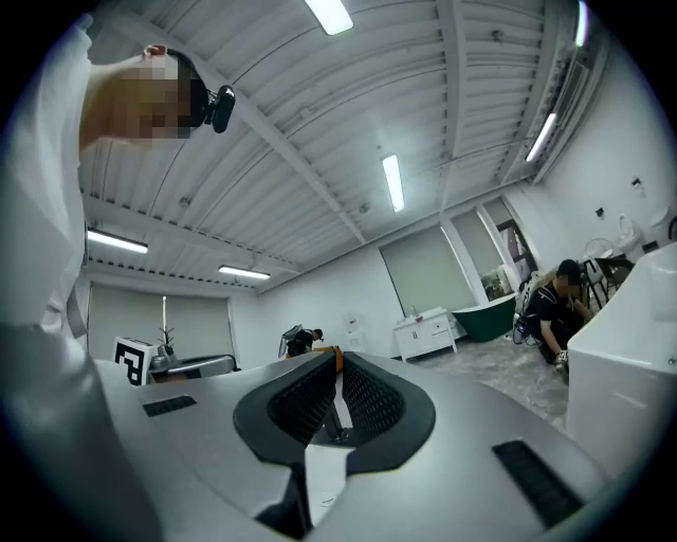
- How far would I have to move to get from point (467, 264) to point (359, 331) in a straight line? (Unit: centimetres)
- 265.5 cm
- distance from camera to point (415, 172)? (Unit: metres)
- 2.108 m
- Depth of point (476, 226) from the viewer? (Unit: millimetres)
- 2872 mm
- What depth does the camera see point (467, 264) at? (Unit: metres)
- 2.775 m
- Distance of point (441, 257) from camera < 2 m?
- No
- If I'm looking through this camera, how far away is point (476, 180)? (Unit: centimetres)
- 246.7 cm
